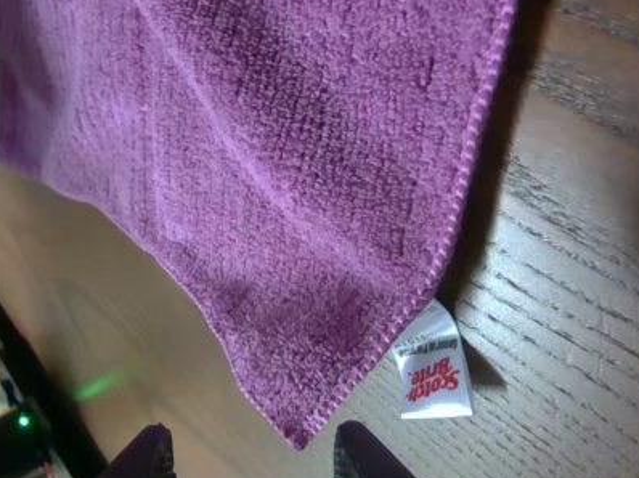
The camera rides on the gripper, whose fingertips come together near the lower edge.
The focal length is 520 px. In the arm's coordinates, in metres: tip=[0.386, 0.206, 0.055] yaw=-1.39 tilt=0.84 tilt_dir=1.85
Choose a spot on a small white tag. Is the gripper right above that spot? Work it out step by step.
Small white tag: at (429, 345)
Spot straight below the gripper: (435, 329)
Gap right in the image: about -0.001 m
Gap up in the image: about -0.007 m
Image right, in the arm's axes = (cos(yaw), sin(yaw)) = (cos(-1.39), sin(-1.39)) = (0.180, -0.984)
Image up, in the arm's axes = (-sin(yaw), cos(yaw)) = (0.984, 0.180)
Move = gap right * image right + gap up * image up = -0.001 * (0.180, -0.984) + (-0.007) * (0.984, 0.180) = (-0.007, 0.000) m
Goal = tip + move = (0.386, 0.206) + (-0.007, 0.000) = (0.379, 0.206) m
Distance to move = sqrt((-0.007)^2 + 0.000^2) = 0.007 m
Lined up (within 0.02 m)? 0.007 < 0.02, so yes
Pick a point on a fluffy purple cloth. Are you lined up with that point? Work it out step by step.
Fluffy purple cloth: at (254, 114)
Spot straight below the gripper: (435, 329)
Gap right in the image: about -0.059 m
Gap up in the image: about 0.045 m
Image right, in the arm's axes = (cos(yaw), sin(yaw)) = (cos(-1.39), sin(-1.39)) = (0.180, -0.984)
Image up, in the arm's axes = (-sin(yaw), cos(yaw)) = (0.984, 0.180)
Move = gap right * image right + gap up * image up = -0.059 * (0.180, -0.984) + 0.045 * (0.984, 0.180) = (0.034, 0.066) m
Goal = tip + move = (0.386, 0.206) + (0.034, 0.066) = (0.420, 0.272) m
Distance to move = sqrt(0.034^2 + 0.066^2) = 0.074 m
Lined up (within 0.02 m)? 0.074 >= 0.02, so no
